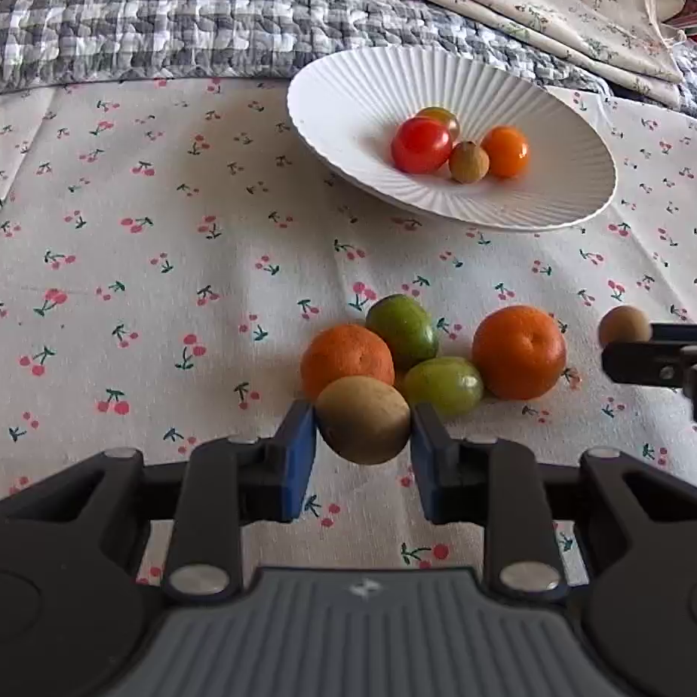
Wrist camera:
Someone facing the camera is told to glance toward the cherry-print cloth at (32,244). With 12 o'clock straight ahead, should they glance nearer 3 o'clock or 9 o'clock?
3 o'clock
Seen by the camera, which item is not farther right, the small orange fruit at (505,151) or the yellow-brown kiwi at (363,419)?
the yellow-brown kiwi
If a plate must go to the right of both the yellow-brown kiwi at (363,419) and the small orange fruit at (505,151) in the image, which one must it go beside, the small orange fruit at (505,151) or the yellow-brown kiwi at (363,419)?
the small orange fruit
